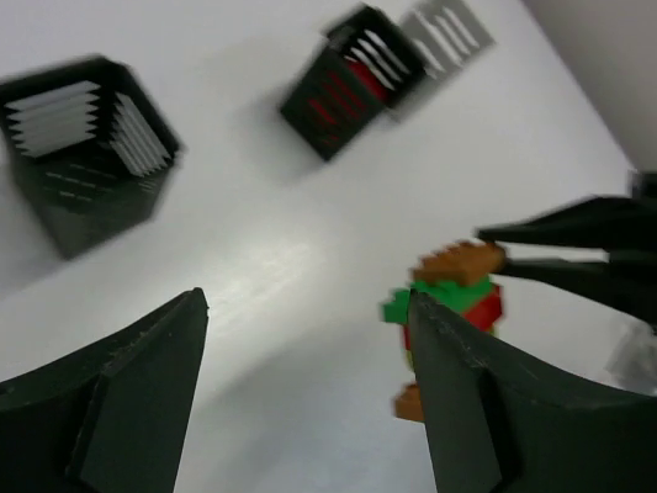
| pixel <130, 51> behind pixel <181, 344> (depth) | 29.5 centimeters |
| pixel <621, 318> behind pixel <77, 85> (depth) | 31.7 centimeters |
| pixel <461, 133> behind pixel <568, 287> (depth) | 32.8 centimeters |
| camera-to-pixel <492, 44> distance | 67.1 centimeters |
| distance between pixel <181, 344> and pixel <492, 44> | 68.1 centimeters |
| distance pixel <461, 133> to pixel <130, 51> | 37.5 centimeters |
